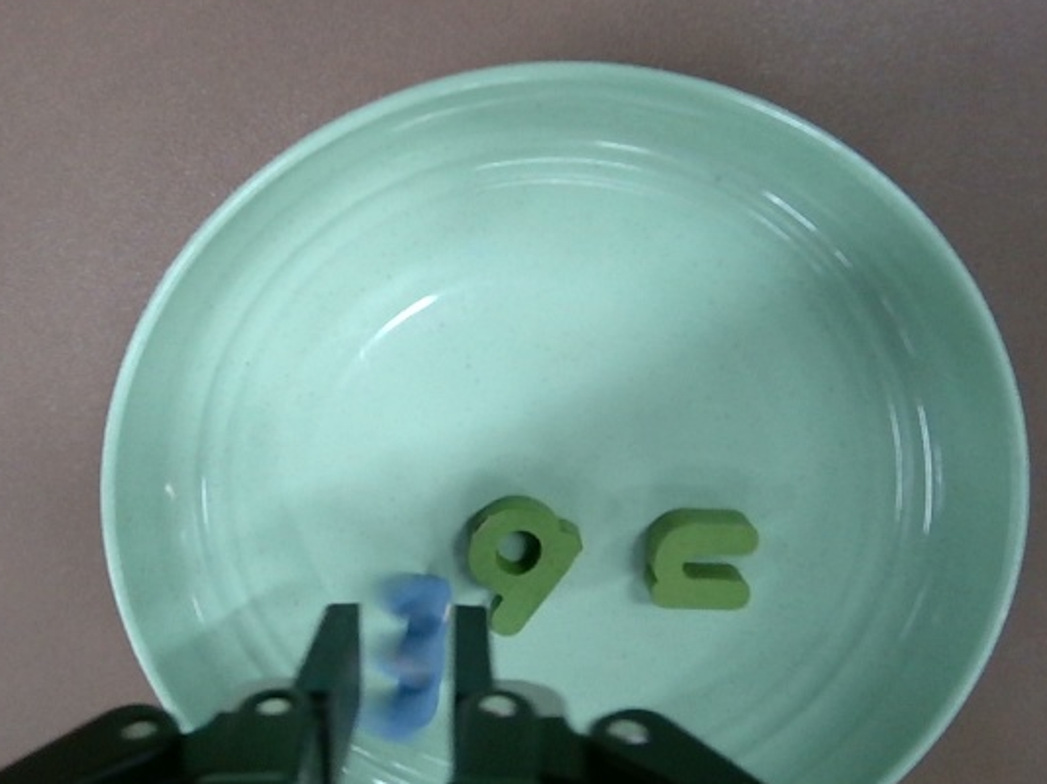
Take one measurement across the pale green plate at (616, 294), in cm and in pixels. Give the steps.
True size ~ 18.8 cm
Opposite edges: (127, 352), (1026, 491)
Apparent size = sqrt((1026 - 127)**2 + (491 - 352)**2) = 910 px
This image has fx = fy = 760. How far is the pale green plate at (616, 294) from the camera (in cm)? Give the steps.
Depth = focal length * true size / apparent size = 760 * 18.8 / 910 = 15.7 cm
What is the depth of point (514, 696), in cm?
12.0
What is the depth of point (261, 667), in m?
0.20
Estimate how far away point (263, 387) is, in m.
0.18
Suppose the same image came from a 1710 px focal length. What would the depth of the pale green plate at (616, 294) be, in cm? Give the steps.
Depth = focal length * true size / apparent size = 1710 * 18.8 / 910 = 35.3 cm
